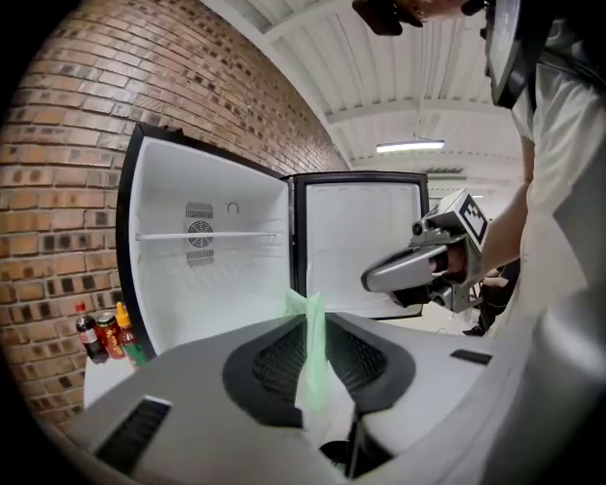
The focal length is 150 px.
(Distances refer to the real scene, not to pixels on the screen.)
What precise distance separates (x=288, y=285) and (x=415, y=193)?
1.741ft

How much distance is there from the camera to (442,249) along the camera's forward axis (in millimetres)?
105

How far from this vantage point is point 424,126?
1485 mm

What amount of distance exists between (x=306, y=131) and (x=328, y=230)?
1146 mm

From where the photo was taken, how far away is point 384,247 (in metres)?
0.41

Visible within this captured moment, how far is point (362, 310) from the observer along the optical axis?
42.9 cm

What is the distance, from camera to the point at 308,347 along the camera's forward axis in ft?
0.33

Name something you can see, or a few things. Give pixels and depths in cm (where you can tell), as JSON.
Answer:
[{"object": "white fridge", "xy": [212, 269], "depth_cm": 37.5}, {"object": "brick wall", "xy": [58, 190]}, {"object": "thin pale-green sheet", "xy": [314, 372]}]

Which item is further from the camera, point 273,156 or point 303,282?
point 273,156

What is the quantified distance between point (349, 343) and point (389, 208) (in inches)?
17.21

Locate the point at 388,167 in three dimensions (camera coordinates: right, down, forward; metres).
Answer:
(1.906, -1.674, 2.799)

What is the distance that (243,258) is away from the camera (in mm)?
472

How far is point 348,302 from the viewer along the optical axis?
1.450ft

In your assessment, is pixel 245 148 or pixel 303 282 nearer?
pixel 303 282

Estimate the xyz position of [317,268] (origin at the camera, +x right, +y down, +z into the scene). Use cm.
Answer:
(4.7, 8.4, 47.0)

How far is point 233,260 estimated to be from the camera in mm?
439

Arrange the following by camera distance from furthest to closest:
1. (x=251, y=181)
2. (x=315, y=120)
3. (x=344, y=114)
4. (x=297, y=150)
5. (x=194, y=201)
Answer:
1. (x=344, y=114)
2. (x=315, y=120)
3. (x=297, y=150)
4. (x=251, y=181)
5. (x=194, y=201)

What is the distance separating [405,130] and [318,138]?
1710 mm
